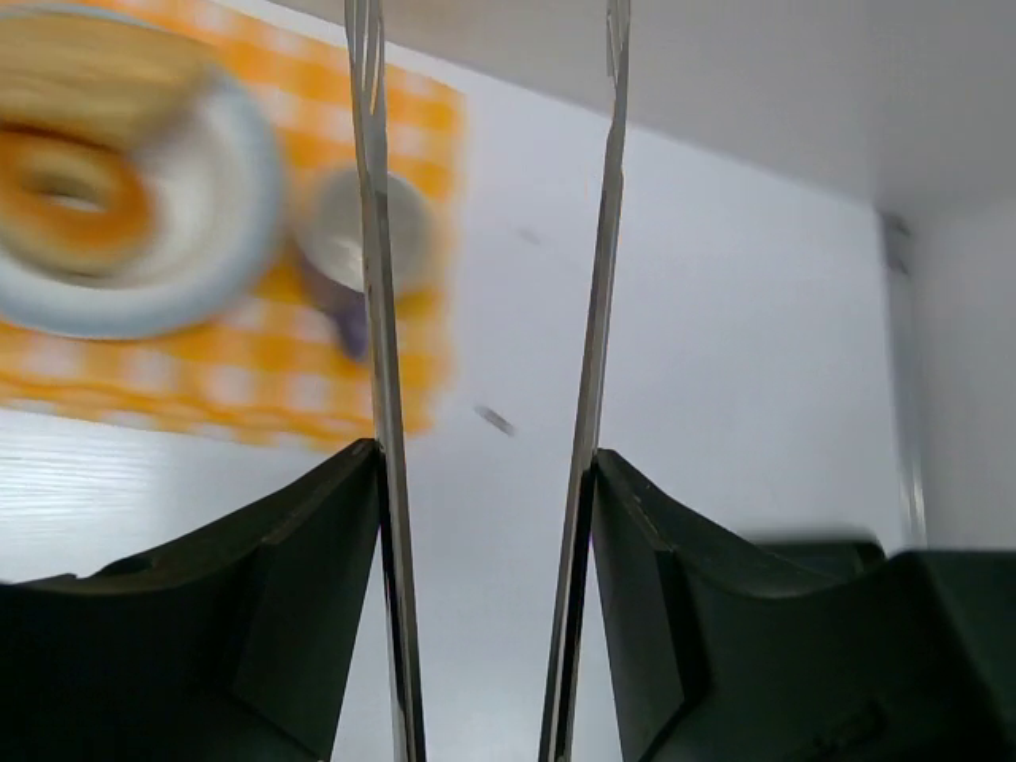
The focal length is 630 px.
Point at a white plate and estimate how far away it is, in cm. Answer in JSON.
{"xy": [213, 170], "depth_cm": 41.0}
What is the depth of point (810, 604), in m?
0.042
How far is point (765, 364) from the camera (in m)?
0.671
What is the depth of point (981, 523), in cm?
76.5
